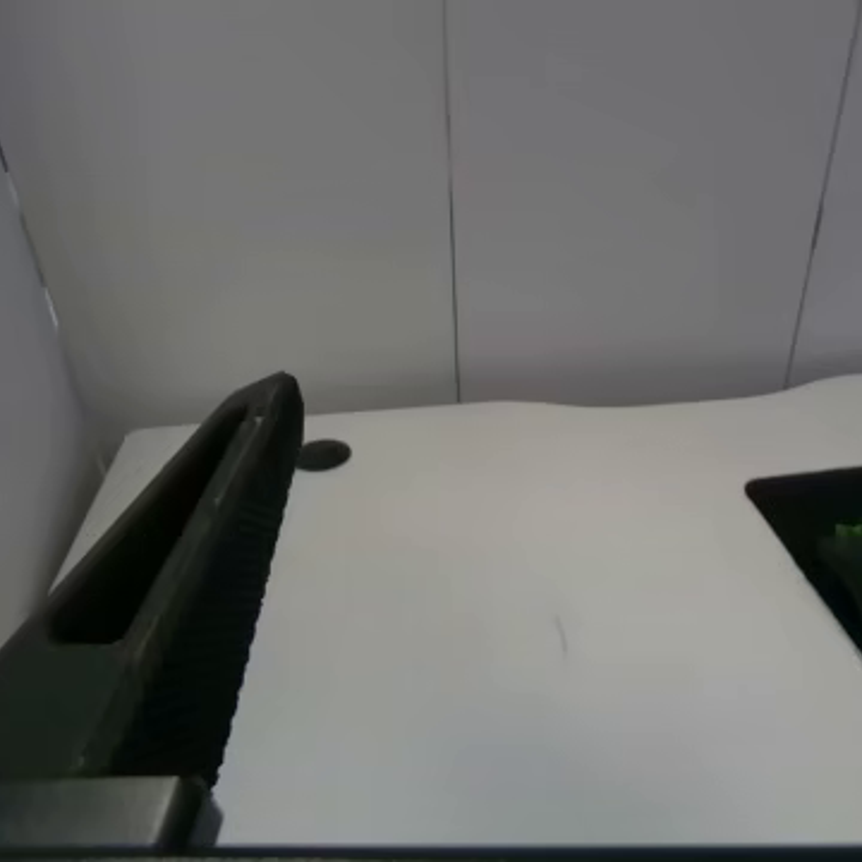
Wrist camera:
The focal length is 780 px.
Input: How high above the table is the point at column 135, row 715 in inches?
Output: 14.5 inches
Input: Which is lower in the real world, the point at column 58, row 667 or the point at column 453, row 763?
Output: the point at column 453, row 763
